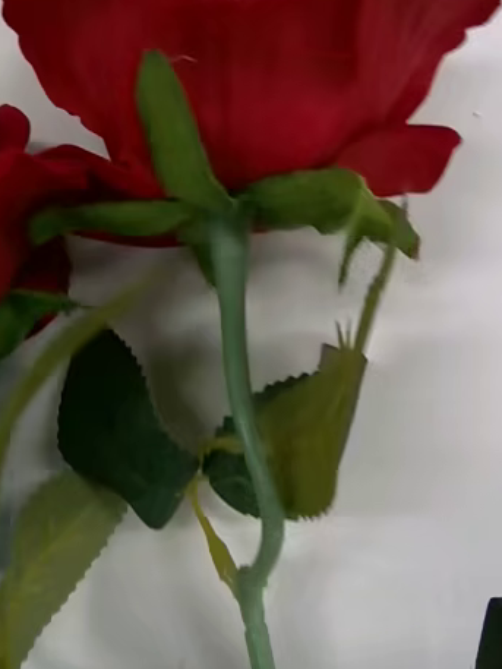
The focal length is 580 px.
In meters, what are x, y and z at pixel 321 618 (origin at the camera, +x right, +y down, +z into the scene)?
(0.019, 0.076, 0.154)

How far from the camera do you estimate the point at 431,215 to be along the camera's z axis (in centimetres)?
15.1

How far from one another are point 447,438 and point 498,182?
0.223 feet

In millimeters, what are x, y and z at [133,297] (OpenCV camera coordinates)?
(-30, -9, 145)

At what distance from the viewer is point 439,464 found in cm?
15.5

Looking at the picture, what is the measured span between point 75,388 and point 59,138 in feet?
0.209

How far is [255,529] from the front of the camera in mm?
151

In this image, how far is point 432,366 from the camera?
0.153 metres

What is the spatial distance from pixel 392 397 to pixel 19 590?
10.3 cm

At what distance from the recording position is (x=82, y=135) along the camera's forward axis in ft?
0.467

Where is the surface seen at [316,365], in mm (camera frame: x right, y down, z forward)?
(17, 8, 150)

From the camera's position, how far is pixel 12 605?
0.130m

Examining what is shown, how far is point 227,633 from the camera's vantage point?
0.499 feet

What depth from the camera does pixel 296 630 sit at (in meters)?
0.154

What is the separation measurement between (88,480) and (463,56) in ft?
0.469

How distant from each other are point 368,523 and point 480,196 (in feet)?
0.296

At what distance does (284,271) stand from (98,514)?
0.076 meters

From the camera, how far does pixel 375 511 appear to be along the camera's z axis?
6.06 inches
